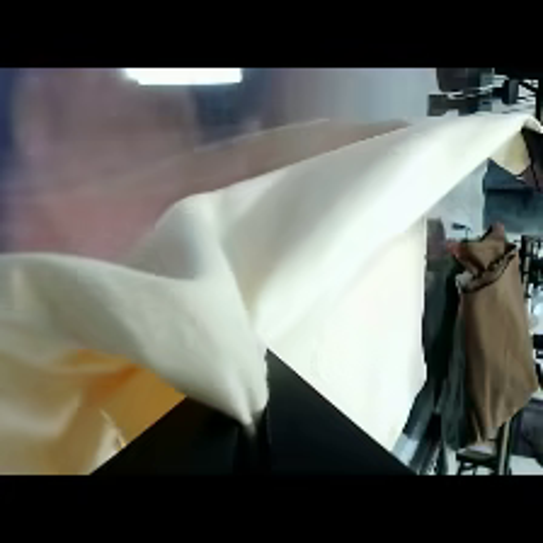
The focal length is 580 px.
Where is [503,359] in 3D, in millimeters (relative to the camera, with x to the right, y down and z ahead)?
(383, 121, 891)

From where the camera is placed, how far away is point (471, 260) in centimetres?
87.1

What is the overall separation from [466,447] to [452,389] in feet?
0.34

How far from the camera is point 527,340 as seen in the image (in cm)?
92.2

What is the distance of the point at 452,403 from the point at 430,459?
0.10 metres

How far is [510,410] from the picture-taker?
0.95 m

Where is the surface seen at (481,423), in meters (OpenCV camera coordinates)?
(0.365, 0.228, 0.931)

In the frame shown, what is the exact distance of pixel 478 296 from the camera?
0.85 m

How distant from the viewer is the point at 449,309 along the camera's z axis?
0.89 metres

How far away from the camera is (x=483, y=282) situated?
2.813 feet

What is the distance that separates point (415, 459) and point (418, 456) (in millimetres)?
14

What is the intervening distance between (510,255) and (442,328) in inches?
6.43

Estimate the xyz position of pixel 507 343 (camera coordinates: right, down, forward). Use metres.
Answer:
(0.390, 0.095, 0.891)

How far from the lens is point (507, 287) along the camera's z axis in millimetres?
885

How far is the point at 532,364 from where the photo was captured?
3.072 ft

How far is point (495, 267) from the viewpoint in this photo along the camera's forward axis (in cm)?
88.0

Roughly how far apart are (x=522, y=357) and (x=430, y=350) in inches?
6.91
